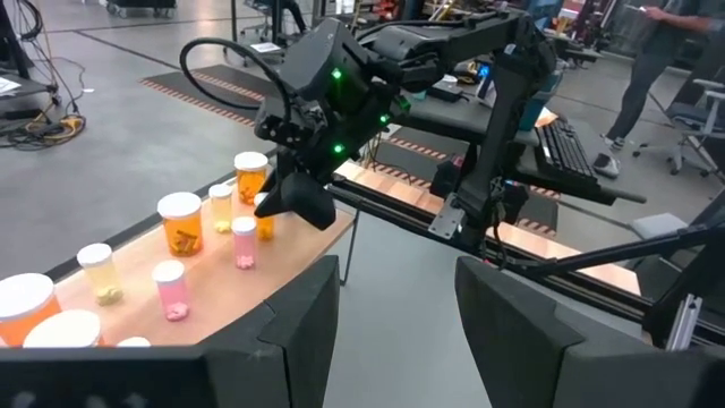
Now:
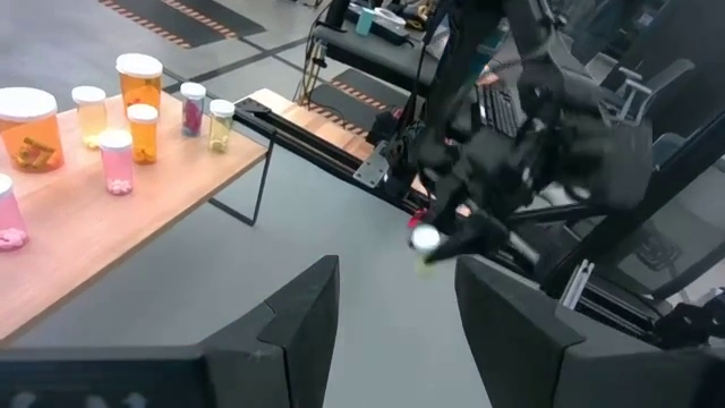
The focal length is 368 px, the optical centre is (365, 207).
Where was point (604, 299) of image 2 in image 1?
[722, 337]
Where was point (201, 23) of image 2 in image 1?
hidden
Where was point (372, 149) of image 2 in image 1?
[442, 201]
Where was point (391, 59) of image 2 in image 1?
[448, 116]
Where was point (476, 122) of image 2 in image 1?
[541, 163]
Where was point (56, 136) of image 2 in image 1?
[199, 226]
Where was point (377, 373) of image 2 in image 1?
out of view
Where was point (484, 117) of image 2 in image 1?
[549, 157]
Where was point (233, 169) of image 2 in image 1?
[329, 237]
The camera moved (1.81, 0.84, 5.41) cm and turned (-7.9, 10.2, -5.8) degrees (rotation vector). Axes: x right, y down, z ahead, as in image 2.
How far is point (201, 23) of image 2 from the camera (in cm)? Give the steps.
Match in image 1: hidden, so can't triangulate
Depth: about 296.8 cm
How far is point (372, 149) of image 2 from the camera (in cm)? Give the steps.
Match in image 1: (442, 201)
Lens distortion: small
Without the rotation = (442, 201) rotated by (7.9, -10.2, 5.8) degrees = (379, 155)
Disparity in x = 379 - 372 = 7 px, too small to triangulate
Depth: about 85.9 cm
